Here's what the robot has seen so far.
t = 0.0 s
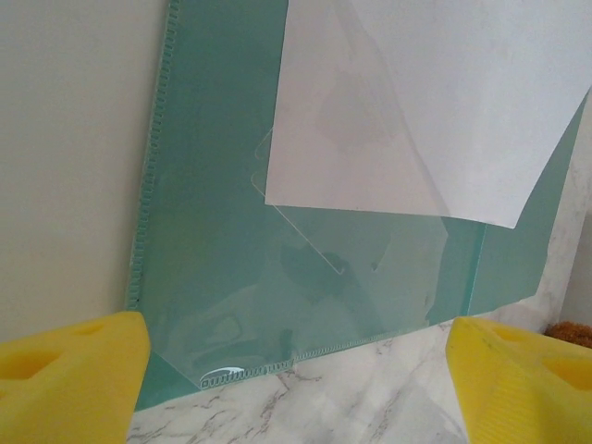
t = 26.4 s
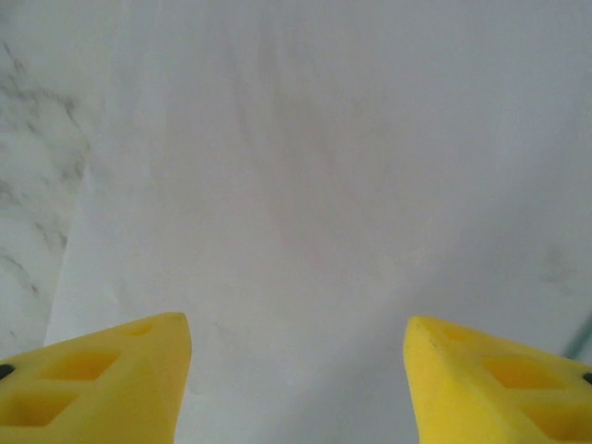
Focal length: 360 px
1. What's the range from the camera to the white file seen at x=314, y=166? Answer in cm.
15.7 centimetres
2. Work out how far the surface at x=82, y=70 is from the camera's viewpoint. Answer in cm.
14.6 centimetres
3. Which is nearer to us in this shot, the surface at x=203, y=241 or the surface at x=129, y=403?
the surface at x=129, y=403
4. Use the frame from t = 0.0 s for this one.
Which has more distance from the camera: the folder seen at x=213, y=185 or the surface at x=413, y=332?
the surface at x=413, y=332
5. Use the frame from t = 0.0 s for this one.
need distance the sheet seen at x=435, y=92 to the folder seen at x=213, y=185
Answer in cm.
13.7 centimetres
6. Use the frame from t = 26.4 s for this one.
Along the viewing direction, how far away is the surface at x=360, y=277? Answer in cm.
16.1 centimetres
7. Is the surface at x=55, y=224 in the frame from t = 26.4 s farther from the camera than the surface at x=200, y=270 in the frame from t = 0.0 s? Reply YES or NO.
YES
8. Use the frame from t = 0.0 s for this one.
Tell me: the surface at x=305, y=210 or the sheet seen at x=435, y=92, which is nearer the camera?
the surface at x=305, y=210
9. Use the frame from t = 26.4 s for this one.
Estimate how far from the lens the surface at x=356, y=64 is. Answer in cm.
15.7 centimetres
